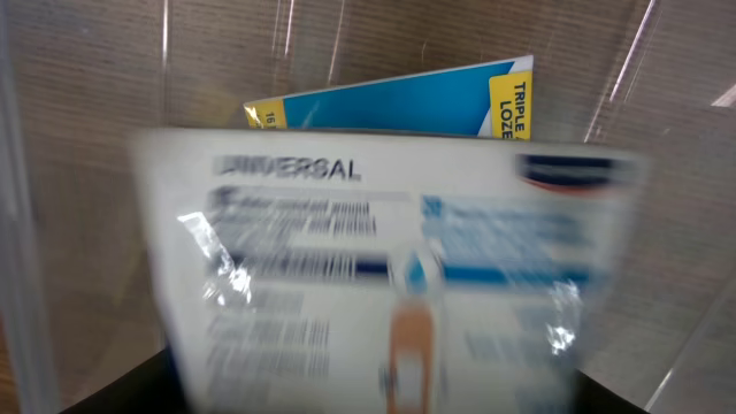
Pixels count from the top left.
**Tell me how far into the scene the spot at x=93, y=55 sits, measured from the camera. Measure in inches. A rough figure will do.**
Maybe 6in.

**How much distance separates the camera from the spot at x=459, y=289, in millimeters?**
Somewhere near 57mm.

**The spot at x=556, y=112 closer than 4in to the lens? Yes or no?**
no

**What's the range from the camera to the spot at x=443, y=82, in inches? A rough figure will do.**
4in.

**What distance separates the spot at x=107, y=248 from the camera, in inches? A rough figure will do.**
Estimated at 7in.

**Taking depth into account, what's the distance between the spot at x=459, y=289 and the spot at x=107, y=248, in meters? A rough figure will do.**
It's about 0.18m.

